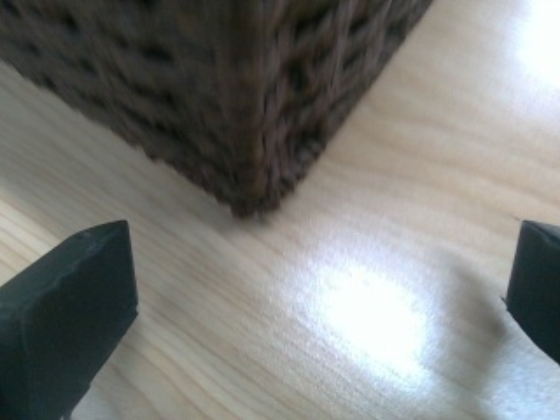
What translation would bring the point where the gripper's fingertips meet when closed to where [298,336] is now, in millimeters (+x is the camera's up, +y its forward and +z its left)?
(-28, -10, 6)

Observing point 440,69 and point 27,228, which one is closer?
point 27,228

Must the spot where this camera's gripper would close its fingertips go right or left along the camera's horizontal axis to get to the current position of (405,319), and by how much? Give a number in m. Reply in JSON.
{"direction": "right", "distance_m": 0.023}

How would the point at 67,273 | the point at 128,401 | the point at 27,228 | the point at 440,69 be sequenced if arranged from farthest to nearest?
the point at 440,69 → the point at 27,228 → the point at 128,401 → the point at 67,273

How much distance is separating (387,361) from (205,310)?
0.165ft

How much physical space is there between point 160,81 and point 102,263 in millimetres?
38

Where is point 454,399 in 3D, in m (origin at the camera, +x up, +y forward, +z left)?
(-0.048, 0.095, -0.044)

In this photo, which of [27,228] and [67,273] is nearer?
[67,273]

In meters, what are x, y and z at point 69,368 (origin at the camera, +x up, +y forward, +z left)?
(-0.027, 0.064, 0.035)

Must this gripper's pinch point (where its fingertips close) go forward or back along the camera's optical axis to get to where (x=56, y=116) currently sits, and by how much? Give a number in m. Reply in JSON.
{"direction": "forward", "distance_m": 0.022}

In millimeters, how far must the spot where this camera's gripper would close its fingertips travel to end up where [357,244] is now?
13

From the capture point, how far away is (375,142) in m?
0.127

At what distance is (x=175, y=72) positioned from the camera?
7.1 cm

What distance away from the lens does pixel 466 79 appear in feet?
0.453

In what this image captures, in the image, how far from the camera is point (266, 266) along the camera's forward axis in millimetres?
110

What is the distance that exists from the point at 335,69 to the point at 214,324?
0.242 ft

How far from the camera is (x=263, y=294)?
10.7cm

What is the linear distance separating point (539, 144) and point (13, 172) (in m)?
0.174

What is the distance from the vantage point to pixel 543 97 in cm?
13.4

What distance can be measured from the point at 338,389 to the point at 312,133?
6.9 cm

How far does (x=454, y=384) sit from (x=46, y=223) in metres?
0.124

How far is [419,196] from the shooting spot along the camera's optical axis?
4.66 inches

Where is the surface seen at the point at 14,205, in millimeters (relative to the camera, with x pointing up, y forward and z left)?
(1, 119, 82)

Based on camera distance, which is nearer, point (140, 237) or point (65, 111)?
point (140, 237)

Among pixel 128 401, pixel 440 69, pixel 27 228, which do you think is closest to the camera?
pixel 128 401

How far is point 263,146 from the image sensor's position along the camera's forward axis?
0.083 m

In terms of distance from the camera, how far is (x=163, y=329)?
0.103m
